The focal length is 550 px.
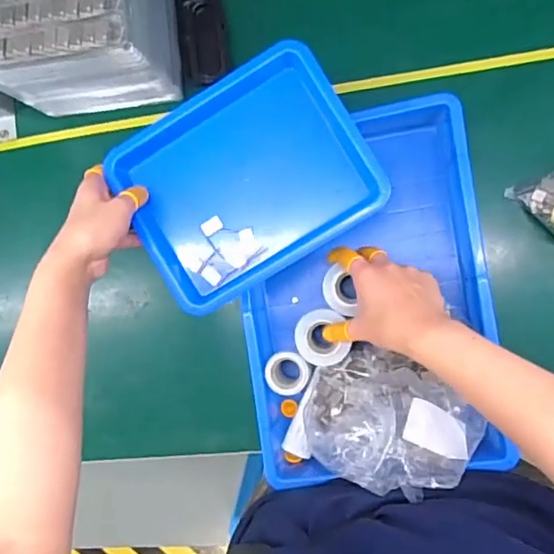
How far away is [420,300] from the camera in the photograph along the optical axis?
46.4cm

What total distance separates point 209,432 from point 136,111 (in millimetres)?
392

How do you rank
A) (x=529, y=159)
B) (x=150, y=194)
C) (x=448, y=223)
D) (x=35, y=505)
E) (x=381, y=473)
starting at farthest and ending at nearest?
(x=529, y=159)
(x=448, y=223)
(x=150, y=194)
(x=381, y=473)
(x=35, y=505)

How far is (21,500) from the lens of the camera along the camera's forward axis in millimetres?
346

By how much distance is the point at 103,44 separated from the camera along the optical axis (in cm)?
50.0

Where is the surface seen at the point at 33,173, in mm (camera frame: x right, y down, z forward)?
(-321, -136, 715)

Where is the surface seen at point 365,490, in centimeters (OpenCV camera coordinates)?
(7.4, 17.8, 46.0)

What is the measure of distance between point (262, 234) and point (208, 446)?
28.5 centimetres

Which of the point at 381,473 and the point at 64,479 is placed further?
the point at 381,473

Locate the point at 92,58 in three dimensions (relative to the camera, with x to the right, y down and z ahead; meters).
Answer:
(-0.178, -0.210, 0.522)

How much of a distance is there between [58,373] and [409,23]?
20.49 inches

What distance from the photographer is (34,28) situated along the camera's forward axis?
504 millimetres

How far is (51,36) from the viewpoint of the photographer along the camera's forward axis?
50.1cm

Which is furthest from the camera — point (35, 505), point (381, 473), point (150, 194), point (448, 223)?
point (448, 223)

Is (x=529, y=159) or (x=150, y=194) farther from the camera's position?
(x=529, y=159)

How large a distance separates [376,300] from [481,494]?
17.9 centimetres

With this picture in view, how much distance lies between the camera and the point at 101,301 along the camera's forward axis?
25.77 inches

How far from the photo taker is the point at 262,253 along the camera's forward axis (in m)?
0.511

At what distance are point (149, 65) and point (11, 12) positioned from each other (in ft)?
0.433

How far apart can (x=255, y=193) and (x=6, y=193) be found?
0.394m

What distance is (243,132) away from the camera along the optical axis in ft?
1.657

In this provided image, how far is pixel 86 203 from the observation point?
1.510 feet

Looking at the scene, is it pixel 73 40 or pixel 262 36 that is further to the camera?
pixel 262 36
